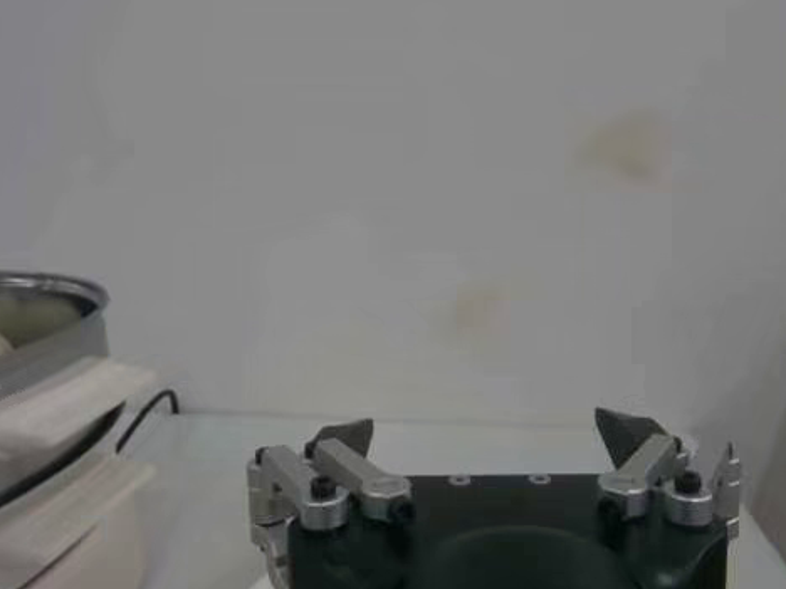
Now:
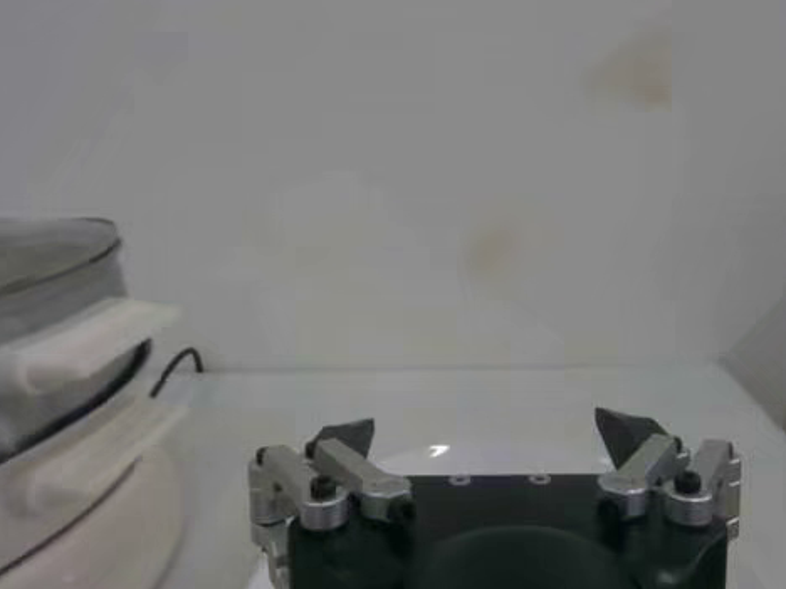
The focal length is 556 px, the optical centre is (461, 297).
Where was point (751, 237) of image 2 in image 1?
[725, 314]
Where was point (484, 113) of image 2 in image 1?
[473, 180]
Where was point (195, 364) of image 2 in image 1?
[172, 406]
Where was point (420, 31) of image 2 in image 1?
[416, 100]
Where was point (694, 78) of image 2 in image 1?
[675, 161]
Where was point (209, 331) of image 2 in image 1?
[189, 371]
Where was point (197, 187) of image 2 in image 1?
[189, 231]
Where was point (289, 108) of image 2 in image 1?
[285, 163]
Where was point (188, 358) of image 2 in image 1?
[165, 400]
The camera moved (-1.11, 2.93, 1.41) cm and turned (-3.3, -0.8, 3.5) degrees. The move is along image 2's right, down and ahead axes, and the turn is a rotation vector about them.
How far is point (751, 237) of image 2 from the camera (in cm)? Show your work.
Same point in image 1: (725, 314)
Lens distortion: small
With the camera's turn undone = (725, 314) rotated by (3.3, 0.8, -3.5) degrees = (734, 265)
Parallax in y = 265 − 237 = 28 px
Pixels from centre = 265 − 297 = -32 px
Depth = (focal length × move down − pixels from centre × move ahead) / parallax = (556 × 2.93 − (-32) × 1.41) / 28 = (1629.08 − (-45.12)) / 28 = 1674.2 / 28 = 59.8 cm
